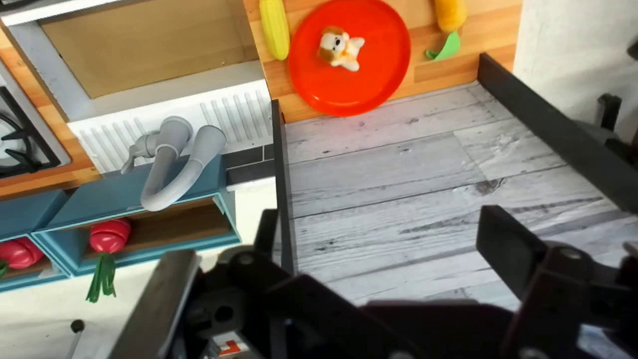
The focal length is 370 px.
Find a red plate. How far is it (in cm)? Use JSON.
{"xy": [386, 70], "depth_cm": 56.3}
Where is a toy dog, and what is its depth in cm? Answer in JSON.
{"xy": [342, 48], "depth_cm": 50.6}
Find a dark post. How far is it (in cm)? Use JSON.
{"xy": [285, 184], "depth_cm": 42.4}
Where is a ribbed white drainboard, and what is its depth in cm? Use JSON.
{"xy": [239, 119], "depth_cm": 60.2}
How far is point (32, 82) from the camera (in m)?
0.537
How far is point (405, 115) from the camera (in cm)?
56.3
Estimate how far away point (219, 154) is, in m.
0.586
